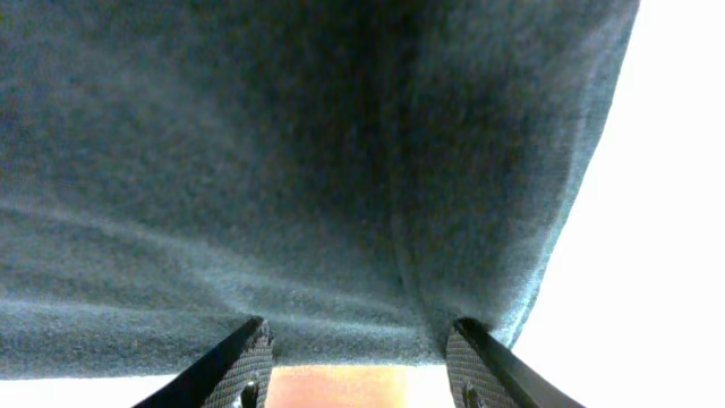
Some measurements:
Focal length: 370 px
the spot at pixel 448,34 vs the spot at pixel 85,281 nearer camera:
spot at pixel 448,34
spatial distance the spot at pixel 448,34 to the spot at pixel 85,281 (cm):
10.8
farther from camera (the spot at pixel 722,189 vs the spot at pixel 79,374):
spot at pixel 79,374
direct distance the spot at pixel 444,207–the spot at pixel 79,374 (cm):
12.7
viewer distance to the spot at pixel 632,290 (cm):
9.0
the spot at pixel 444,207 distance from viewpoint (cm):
8.9
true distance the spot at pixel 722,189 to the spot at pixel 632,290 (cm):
2.9
